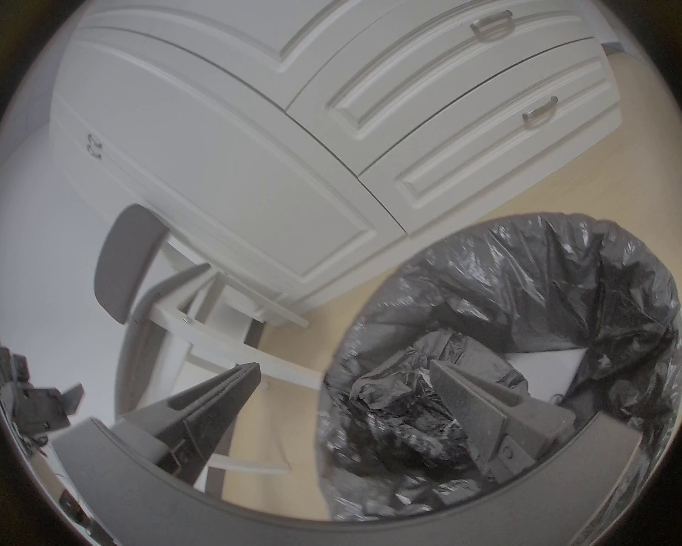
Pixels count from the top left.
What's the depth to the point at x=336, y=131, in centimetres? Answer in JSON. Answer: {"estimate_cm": 28}
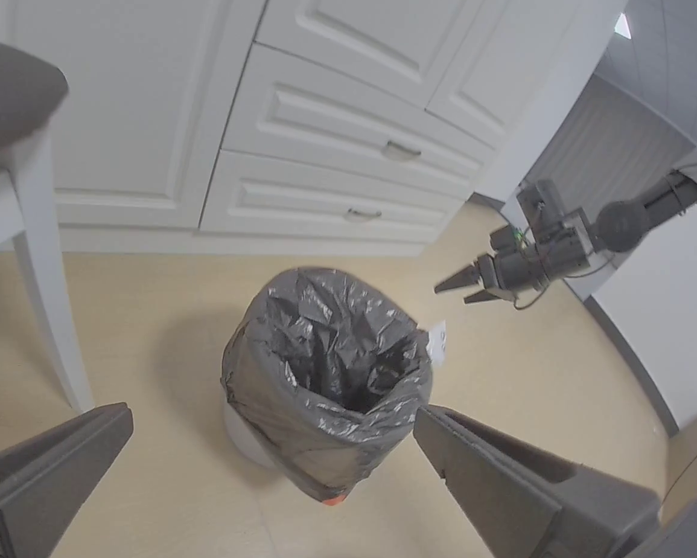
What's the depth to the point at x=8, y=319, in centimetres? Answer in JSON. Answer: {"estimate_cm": 31}
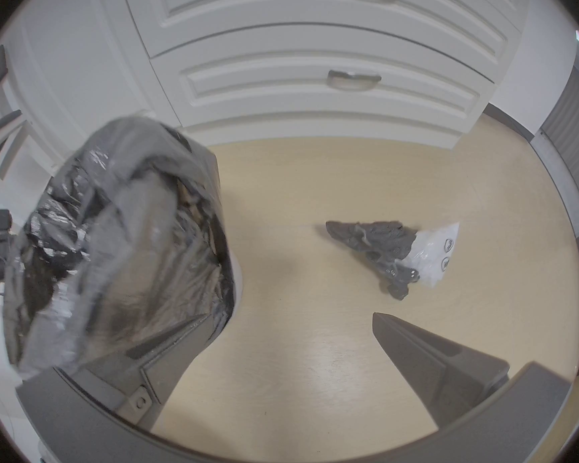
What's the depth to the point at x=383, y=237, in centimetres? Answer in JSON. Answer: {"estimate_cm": 20}
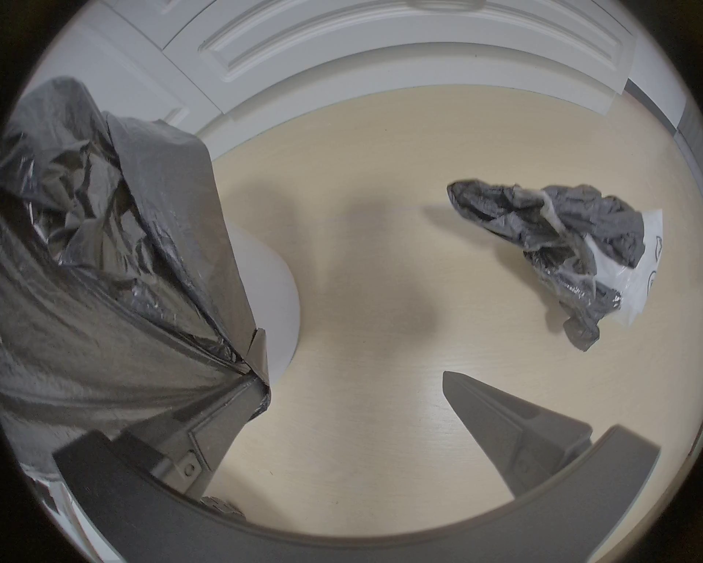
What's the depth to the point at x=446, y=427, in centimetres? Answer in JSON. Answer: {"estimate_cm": 13}
